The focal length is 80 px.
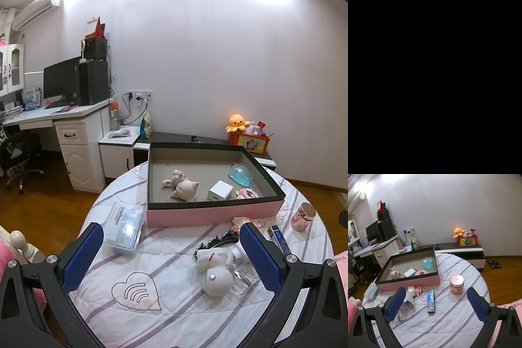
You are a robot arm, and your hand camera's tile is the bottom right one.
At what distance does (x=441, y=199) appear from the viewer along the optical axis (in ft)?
3.53

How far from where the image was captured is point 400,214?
1.27 m

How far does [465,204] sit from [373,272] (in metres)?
2.53

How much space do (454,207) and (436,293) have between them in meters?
1.36

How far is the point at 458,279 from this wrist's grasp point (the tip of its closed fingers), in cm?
13.1

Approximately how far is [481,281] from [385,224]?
153.7cm

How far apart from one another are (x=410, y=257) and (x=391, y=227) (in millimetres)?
1217

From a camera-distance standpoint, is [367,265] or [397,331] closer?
[397,331]

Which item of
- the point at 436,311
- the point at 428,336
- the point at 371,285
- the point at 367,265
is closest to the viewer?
the point at 428,336

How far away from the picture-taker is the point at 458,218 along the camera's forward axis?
4.012 feet

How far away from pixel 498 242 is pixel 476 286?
5.306ft

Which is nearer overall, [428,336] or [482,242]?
[428,336]

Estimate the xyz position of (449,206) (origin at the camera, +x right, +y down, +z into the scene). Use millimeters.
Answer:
(236, -896, 1136)

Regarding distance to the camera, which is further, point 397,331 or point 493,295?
point 493,295

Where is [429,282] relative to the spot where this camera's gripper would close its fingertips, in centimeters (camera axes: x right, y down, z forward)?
(-2.2, 3.2, 16.2)

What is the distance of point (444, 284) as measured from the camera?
0.29 metres

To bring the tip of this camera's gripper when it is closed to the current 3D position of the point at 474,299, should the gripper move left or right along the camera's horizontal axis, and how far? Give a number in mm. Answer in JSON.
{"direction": "right", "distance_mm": 44}

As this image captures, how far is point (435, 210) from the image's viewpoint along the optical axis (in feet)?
3.95

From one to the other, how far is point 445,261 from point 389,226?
137.6 centimetres

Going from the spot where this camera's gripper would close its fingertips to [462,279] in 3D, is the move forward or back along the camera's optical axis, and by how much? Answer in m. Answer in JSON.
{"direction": "forward", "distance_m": 0.110}

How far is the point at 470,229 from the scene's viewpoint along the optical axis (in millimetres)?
1287

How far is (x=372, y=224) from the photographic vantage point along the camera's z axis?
48.99 inches

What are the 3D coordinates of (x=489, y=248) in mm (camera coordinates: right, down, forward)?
(1094, -261, 1402)

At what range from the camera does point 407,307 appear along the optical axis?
0.22m

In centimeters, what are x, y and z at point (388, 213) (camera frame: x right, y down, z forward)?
(-85.7, -89.1, 118.1)

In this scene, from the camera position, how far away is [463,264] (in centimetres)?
36.9

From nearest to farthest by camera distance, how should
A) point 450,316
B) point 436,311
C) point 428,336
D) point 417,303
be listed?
point 428,336 → point 450,316 → point 436,311 → point 417,303
